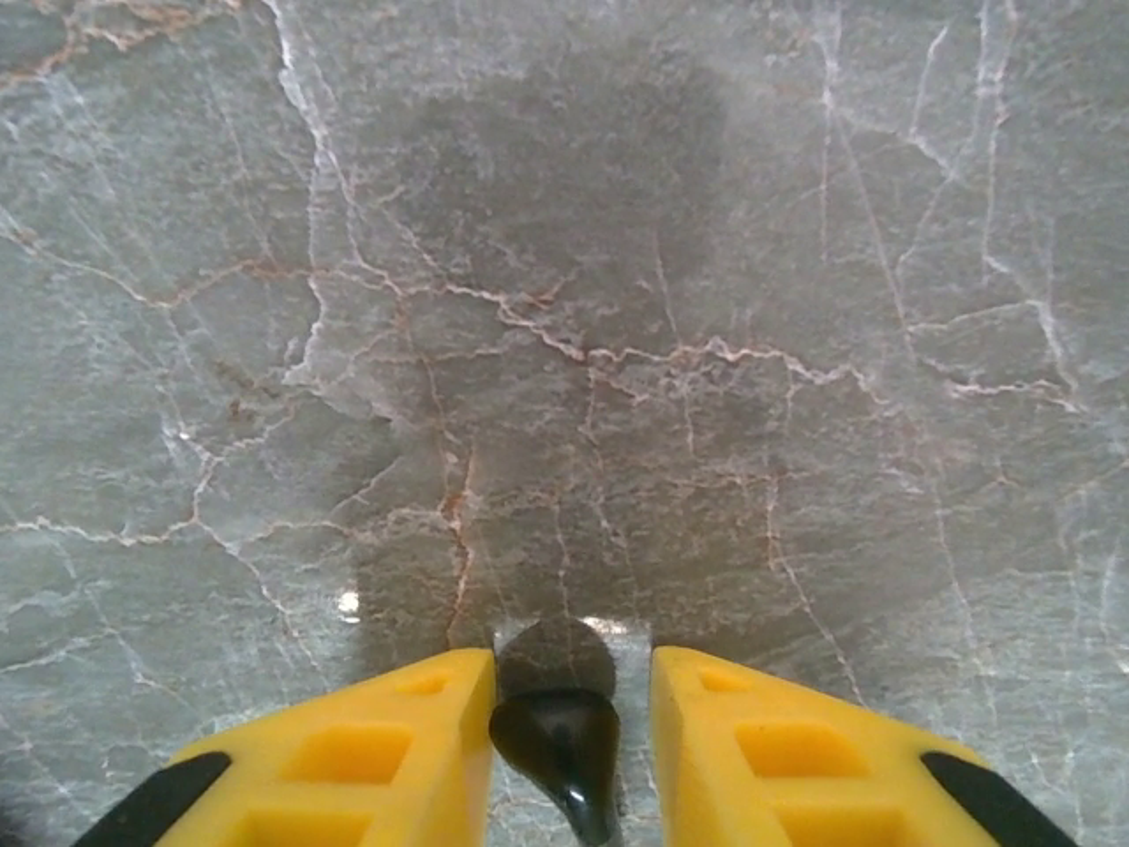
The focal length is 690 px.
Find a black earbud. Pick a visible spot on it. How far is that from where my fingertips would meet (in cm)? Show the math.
Where the fingertips would meet: pixel (574, 677), depth ≈ 9.3 cm
Black earbud: pixel (558, 727), depth ≈ 8.7 cm
Forward = object depth - fingertip depth = 8.7 - 9.3 = -0.6 cm
Right of the fingertips ≈ -0.2 cm
Down from the fingertips ≈ 0.4 cm
Total distance = √(forward² + right² + down²) = √((-0.6)² + (-0.2)² + 0.4²) = 0.7 cm
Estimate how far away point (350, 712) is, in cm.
7.1
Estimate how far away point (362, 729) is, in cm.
7.0
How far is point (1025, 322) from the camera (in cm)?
7.7
